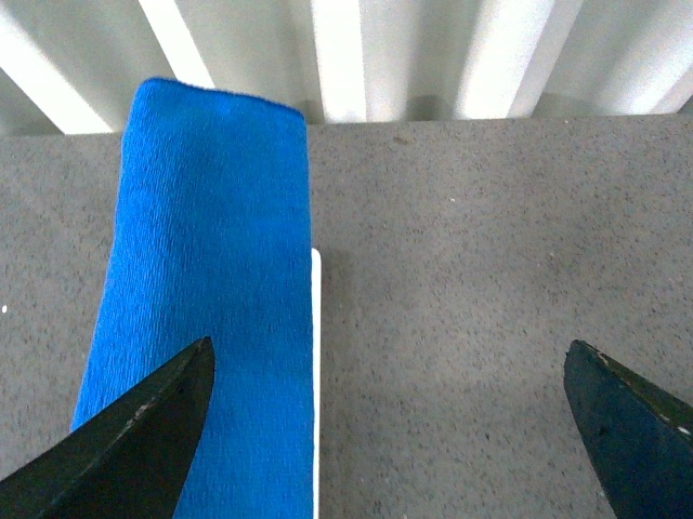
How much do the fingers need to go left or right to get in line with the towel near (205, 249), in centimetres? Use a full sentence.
Compared with the fingertips, the towel near (205, 249) sits off to the side by 8.2 cm to the left.
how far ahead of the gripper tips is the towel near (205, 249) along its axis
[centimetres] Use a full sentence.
Ignoring sideways offset, the towel near (205, 249) is ahead of the fingertips along the tool axis by 12.1 cm.
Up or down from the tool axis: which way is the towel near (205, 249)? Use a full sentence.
In the gripper's frame, the vertical direction toward the towel near (205, 249) is down.
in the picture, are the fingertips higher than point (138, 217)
No.
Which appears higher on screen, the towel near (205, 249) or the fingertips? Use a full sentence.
In the photo, the towel near (205, 249) appears higher than the fingertips.
